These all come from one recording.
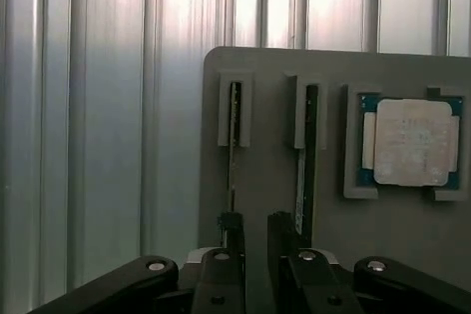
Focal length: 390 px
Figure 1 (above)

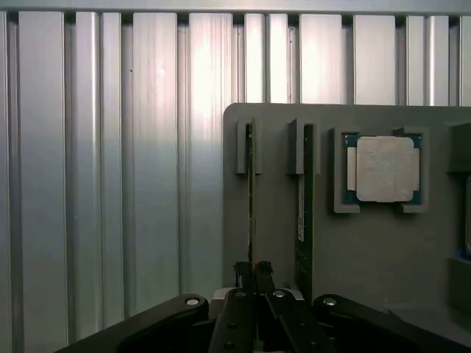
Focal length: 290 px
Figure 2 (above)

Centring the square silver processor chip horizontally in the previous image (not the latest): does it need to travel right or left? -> left
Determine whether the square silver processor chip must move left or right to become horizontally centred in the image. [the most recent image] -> left
